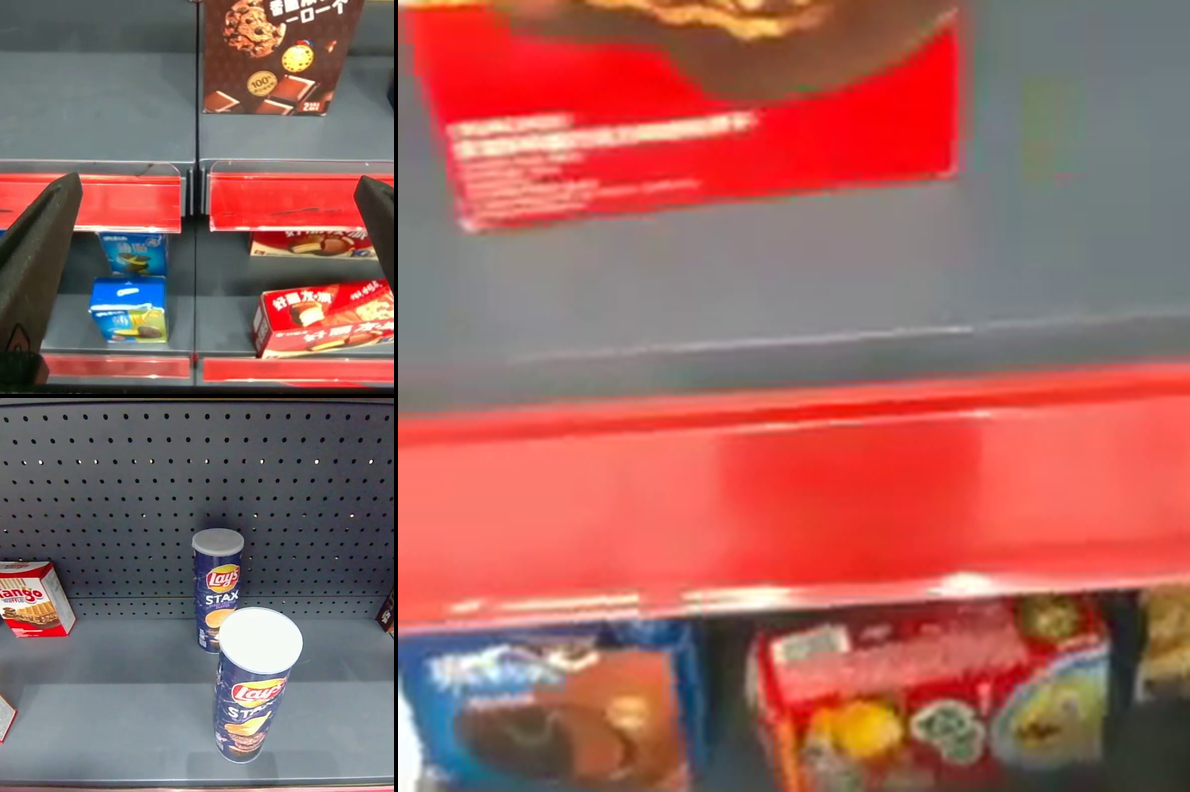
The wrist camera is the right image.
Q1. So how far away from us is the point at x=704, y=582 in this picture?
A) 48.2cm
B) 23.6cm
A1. B

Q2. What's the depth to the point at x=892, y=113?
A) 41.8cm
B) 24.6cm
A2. B

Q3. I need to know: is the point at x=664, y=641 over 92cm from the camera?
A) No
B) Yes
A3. A

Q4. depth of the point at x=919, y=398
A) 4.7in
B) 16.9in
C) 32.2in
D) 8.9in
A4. D

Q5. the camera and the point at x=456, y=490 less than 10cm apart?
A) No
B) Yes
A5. A

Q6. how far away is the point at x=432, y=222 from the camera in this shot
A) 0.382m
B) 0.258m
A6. B

